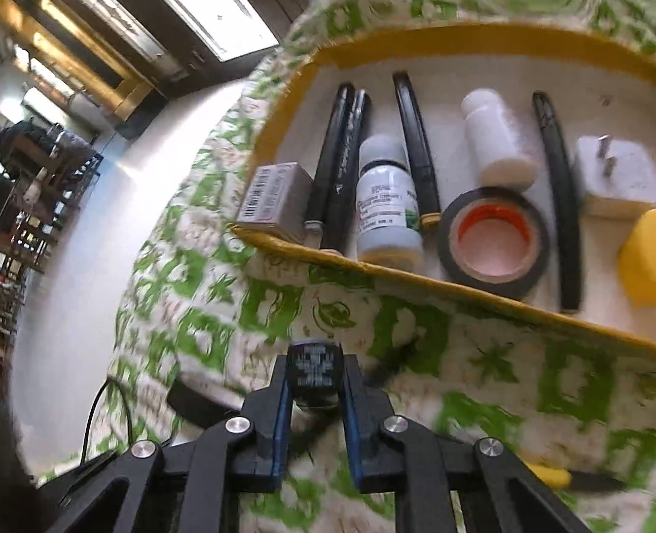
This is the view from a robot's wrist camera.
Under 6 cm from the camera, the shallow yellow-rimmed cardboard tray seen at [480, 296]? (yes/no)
no
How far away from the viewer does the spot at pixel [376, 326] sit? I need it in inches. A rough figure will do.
I'd say 7 in.
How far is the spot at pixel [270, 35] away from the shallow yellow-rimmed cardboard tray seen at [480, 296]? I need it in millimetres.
Best guess: 1628 mm.
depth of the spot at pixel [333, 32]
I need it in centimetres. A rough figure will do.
That's 26 cm.
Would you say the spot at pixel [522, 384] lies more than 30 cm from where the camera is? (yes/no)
no
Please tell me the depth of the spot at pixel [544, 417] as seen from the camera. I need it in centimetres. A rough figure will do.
11 cm or so.
